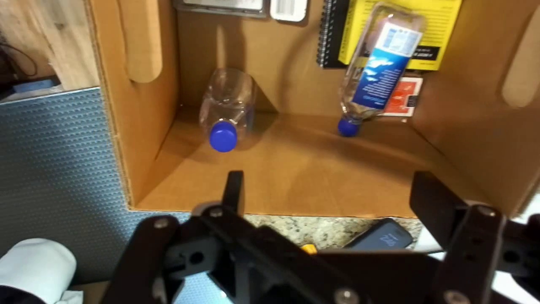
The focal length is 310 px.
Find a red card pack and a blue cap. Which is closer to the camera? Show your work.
Red card pack: at (403, 99), depth ≈ 48.3 cm
Blue cap: at (223, 137), depth ≈ 33.5 cm
Depths: 33.5 < 48.3
Closer: blue cap
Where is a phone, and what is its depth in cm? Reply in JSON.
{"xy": [382, 237], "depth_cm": 51.0}
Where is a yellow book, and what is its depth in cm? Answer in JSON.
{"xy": [439, 25], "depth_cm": 41.3}
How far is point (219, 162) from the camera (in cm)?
36.6
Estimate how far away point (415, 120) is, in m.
0.490
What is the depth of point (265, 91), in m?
0.499
